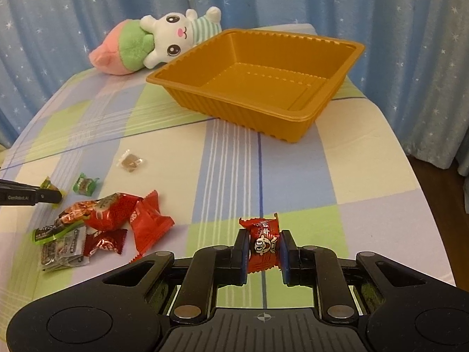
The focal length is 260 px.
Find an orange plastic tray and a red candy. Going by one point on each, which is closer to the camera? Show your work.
Orange plastic tray: pixel (267, 82), depth ≈ 41.7 cm
Red candy: pixel (263, 230), depth ≈ 13.8 cm
Compare the depths: 13.8 < 41.7
Answer: red candy
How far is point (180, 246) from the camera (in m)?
0.244
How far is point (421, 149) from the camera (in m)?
1.180
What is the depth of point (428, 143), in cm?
112.9
